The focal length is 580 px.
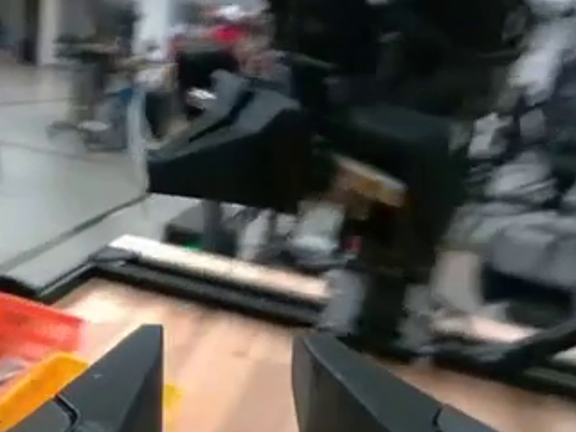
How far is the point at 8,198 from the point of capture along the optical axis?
4.031 meters

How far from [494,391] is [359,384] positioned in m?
0.658

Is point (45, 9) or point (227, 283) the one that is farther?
point (45, 9)

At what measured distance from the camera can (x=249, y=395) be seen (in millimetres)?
569

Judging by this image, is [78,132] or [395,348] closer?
[395,348]

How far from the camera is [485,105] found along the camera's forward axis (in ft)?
1.170

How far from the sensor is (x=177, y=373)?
0.580m

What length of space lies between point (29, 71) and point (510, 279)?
503.2cm

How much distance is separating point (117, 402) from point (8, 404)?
14.84 inches

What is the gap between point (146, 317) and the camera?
69.6 centimetres

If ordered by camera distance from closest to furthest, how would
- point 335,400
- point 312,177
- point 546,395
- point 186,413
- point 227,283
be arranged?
point 335,400 → point 312,177 → point 186,413 → point 546,395 → point 227,283

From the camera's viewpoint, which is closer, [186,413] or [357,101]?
[357,101]

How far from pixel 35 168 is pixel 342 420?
5341 mm

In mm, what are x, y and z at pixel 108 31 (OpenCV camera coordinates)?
(-1712, -1769, 5501)

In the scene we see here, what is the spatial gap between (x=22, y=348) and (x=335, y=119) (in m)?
0.399

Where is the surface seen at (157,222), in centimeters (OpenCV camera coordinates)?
(-93.6, 4.4, 410.9)

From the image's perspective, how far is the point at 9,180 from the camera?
4476mm

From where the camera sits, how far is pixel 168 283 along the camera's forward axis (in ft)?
2.520

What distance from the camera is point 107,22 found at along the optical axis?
548.4 centimetres

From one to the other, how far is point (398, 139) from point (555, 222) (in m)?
1.977

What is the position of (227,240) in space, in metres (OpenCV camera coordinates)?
(-0.228, 0.091, 2.168)

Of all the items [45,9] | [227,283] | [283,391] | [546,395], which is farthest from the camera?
[45,9]

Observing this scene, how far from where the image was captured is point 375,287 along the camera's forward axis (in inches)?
27.43
